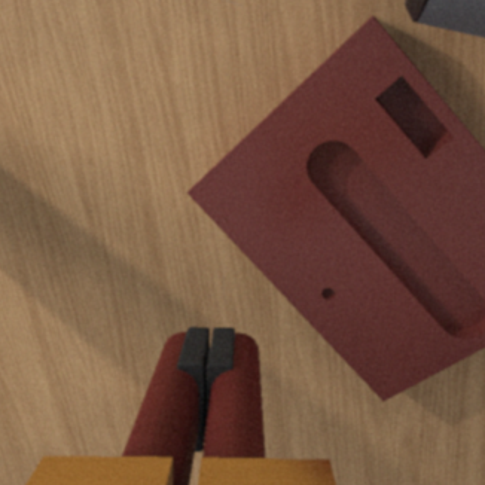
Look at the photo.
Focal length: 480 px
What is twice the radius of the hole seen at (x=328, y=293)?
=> 0.006 m
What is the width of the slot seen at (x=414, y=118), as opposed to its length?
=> 0.013 m
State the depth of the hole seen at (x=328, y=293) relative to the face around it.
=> 0.004 m
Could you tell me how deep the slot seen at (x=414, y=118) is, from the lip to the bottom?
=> 0.015 m
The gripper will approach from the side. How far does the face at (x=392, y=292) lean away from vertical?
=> 90 degrees
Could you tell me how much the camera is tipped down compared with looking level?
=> 63 degrees
